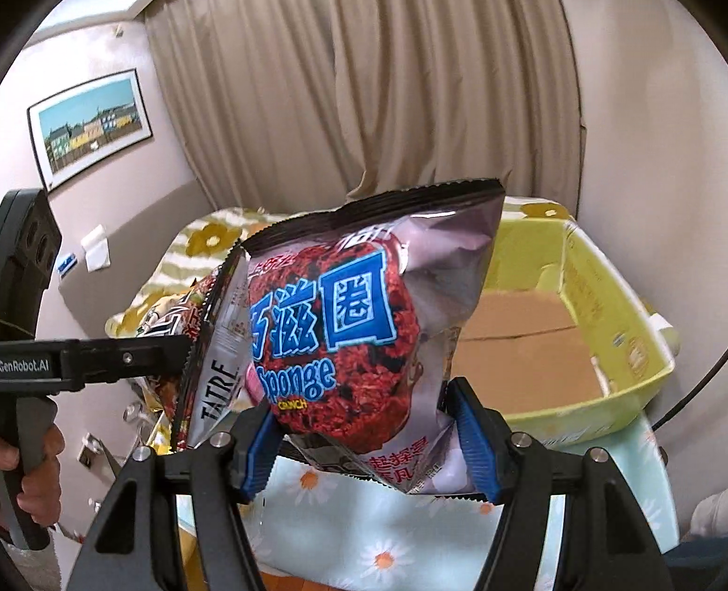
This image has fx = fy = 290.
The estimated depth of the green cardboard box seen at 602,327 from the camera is 280 millimeters.
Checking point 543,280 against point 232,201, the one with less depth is point 543,280.
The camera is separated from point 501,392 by 312 millimeters.
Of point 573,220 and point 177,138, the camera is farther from point 177,138.
